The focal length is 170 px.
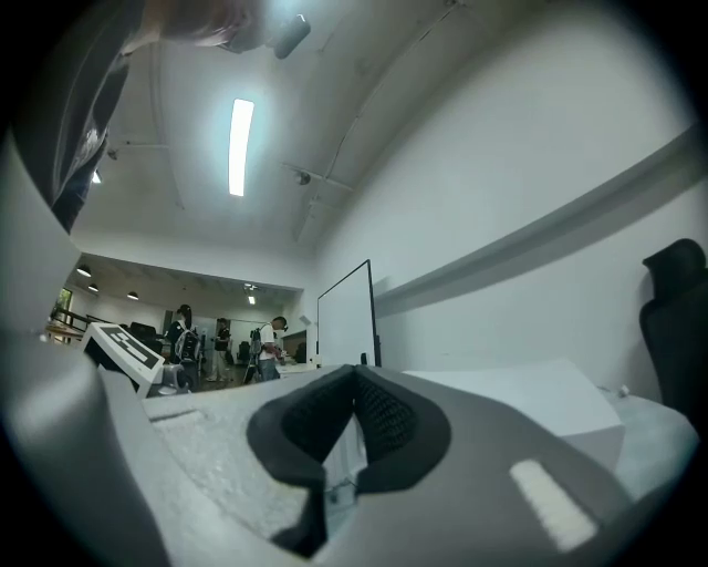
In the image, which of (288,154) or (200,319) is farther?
(200,319)

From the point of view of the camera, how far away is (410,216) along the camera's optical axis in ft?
3.82

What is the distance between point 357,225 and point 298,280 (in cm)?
166.0

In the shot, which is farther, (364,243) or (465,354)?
(364,243)

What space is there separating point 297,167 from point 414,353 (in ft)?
7.95

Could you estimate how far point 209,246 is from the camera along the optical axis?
2.41 metres

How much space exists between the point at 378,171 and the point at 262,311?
5.44 metres

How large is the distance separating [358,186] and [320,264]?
57.02 inches

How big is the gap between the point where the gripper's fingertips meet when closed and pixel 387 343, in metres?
1.41

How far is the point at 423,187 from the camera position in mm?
1081

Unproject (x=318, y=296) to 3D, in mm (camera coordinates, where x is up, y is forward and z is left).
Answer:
(-239, 2803, 631)

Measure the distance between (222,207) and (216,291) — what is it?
11.794 feet

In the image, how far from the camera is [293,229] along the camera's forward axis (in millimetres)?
3053

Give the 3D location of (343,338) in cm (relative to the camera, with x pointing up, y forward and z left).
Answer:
(-50.0, 144.4, 10.3)

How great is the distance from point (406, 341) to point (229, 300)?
5700mm

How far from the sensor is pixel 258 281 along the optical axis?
8.696 ft

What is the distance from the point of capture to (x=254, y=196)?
2194 millimetres

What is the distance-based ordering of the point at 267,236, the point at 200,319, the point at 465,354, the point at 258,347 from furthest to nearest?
the point at 200,319 > the point at 267,236 > the point at 258,347 > the point at 465,354

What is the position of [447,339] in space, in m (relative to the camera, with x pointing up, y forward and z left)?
(-0.357, 0.937, -0.577)

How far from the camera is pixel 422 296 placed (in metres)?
1.17

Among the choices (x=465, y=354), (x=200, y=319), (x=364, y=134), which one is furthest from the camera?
(x=200, y=319)

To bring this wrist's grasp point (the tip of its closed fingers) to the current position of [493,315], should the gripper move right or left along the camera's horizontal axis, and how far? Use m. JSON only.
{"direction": "right", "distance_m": 0.737}

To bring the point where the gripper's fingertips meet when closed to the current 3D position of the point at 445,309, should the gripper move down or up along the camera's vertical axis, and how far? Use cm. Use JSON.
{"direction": "down", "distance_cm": 12.2}

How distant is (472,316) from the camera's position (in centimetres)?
82.4

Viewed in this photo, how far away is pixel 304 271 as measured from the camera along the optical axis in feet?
10.10

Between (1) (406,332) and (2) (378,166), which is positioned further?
(2) (378,166)

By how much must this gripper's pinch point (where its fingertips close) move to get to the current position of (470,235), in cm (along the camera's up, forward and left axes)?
(30.1, 65.6, -61.7)
